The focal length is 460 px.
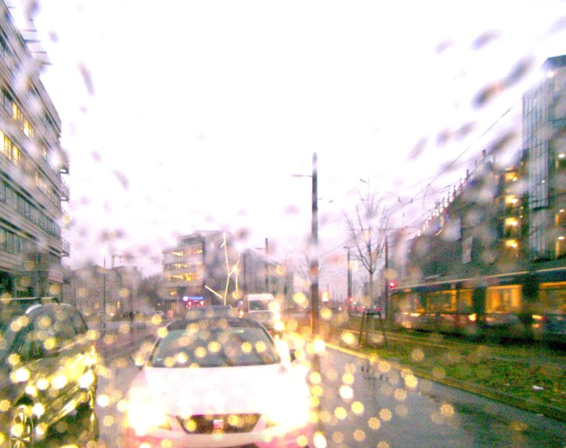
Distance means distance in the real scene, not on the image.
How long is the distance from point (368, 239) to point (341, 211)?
1.58m

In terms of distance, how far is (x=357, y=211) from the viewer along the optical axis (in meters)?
17.1

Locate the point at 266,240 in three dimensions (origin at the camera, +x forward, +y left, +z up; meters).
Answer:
(54.82, 2.28, -2.00)

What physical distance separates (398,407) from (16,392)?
585 cm

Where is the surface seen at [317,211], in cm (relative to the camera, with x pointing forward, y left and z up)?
(2537, -157, 52)

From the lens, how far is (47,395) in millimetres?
4630

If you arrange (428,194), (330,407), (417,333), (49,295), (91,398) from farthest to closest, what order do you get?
1. (49,295)
2. (417,333)
3. (428,194)
4. (330,407)
5. (91,398)

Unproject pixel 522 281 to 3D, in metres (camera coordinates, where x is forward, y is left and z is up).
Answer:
(20.55, -9.40, -2.52)

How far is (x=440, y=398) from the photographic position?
26.8 ft

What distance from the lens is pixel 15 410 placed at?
3.73 meters

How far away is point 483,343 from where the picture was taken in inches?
886

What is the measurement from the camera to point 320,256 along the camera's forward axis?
28577 mm

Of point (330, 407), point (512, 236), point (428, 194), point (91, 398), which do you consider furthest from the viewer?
point (512, 236)

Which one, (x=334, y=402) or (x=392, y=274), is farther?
(x=392, y=274)

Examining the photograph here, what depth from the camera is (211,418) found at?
3.51 m

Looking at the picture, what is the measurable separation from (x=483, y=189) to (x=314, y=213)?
6075 centimetres

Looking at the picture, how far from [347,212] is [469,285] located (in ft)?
32.3

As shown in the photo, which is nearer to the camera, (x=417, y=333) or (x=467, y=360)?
(x=467, y=360)

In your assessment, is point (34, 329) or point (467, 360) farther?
point (467, 360)

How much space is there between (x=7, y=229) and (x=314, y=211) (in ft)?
68.4

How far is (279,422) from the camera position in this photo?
360 centimetres

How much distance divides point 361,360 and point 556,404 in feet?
35.8

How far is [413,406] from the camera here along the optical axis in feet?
24.7
